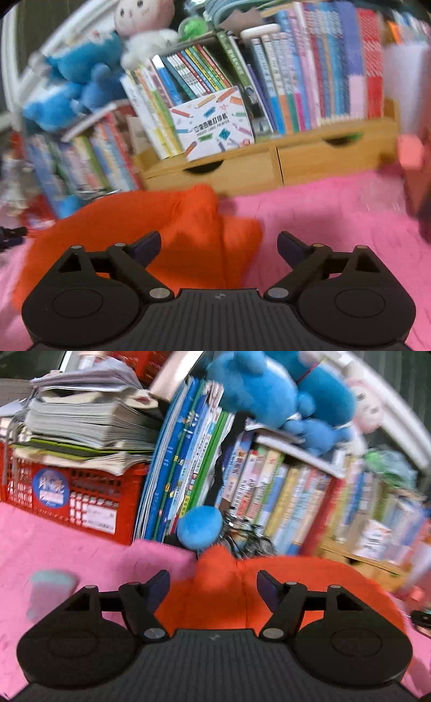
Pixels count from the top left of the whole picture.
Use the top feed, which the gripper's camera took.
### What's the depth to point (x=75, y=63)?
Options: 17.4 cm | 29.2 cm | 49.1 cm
29.2 cm

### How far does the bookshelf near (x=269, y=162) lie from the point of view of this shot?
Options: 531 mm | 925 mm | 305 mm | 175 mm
305 mm

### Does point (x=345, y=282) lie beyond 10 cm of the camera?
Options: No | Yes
No

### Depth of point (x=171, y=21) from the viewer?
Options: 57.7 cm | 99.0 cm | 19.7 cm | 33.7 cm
33.7 cm

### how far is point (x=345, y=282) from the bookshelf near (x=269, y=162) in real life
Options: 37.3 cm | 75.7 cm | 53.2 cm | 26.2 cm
26.2 cm

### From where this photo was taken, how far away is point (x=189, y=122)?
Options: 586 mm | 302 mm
302 mm

